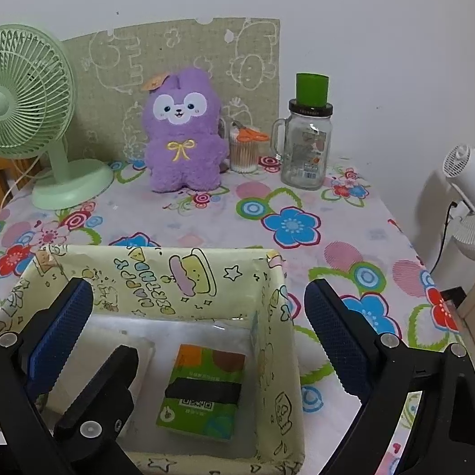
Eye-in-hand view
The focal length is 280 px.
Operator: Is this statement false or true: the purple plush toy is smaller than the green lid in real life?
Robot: false
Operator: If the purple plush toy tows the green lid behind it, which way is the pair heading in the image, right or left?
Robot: left
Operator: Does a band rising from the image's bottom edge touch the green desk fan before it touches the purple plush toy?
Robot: no
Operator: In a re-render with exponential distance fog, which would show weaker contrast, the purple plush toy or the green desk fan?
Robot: the purple plush toy
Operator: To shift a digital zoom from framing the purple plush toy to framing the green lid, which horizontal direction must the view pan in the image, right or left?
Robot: right
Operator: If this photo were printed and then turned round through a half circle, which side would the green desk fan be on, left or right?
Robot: right
